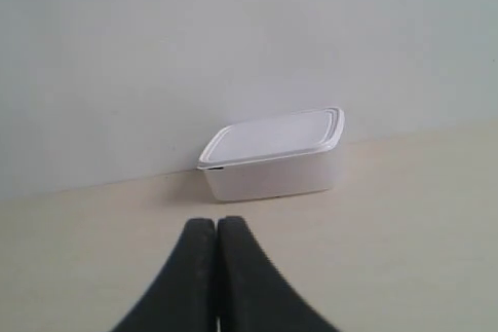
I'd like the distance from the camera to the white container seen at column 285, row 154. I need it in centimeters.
61.1
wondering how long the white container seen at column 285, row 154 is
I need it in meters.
0.182
